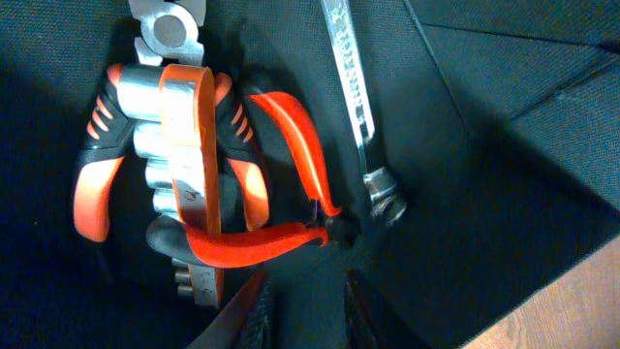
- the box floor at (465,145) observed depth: 16.5 centimetres.
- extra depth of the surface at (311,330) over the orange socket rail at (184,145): 6.5 centimetres.
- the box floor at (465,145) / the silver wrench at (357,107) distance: 6.7 centimetres.
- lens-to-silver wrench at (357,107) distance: 13.9 centimetres.
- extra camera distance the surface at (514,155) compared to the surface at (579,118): 4.6 centimetres.
